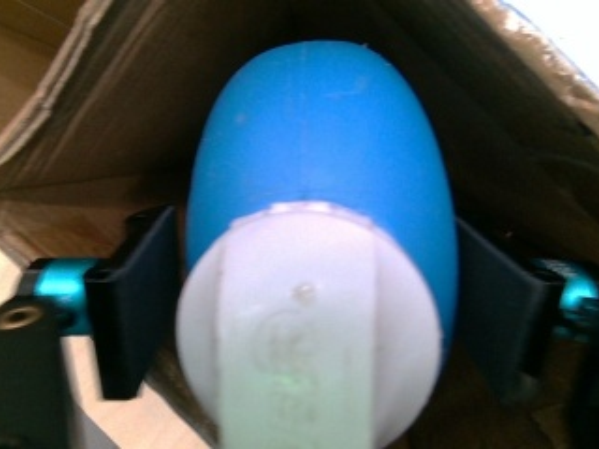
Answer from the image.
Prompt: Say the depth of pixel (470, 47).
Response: 3.1in

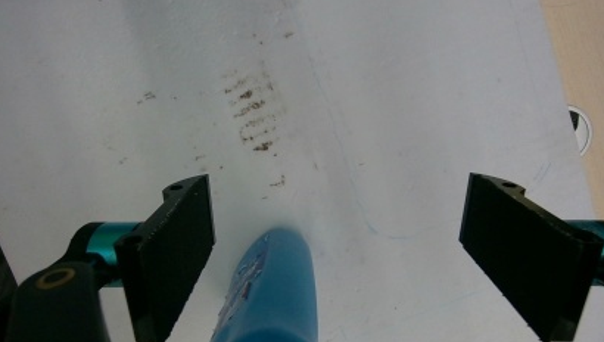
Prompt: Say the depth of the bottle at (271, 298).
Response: 6.0in

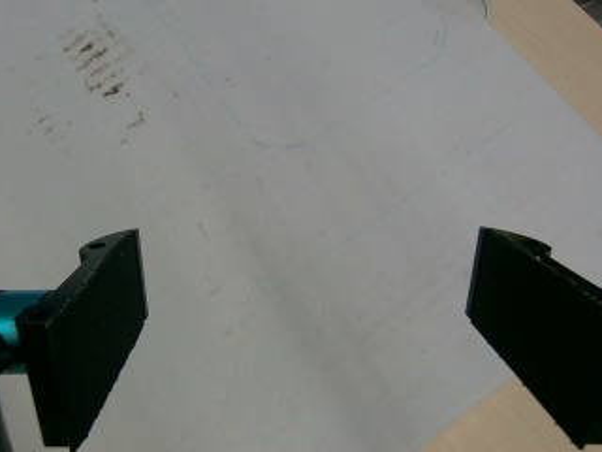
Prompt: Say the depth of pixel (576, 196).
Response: 11.5in

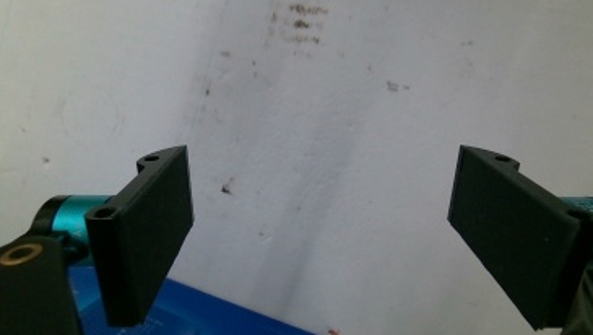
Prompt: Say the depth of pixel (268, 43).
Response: 10.3in

